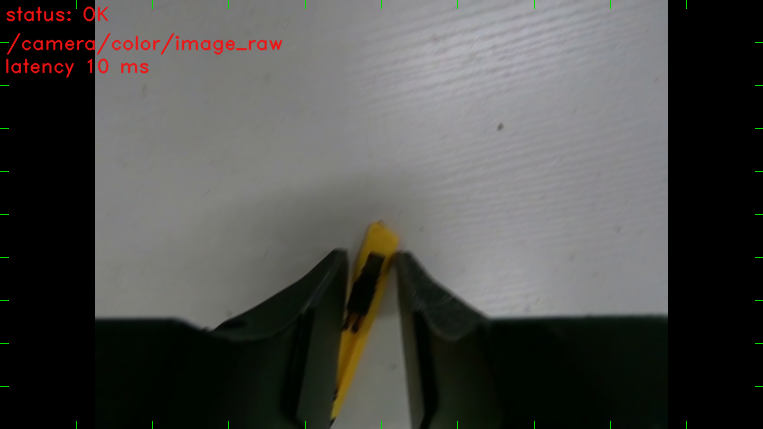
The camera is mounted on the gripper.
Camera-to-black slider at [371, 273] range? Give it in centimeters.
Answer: 14.9 cm
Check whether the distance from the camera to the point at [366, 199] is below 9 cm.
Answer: nope
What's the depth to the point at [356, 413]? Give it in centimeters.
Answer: 16.8 cm
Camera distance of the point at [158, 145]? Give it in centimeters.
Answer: 14.5 cm
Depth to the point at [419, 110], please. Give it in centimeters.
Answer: 13.7 cm
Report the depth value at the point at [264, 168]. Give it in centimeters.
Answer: 14.5 cm
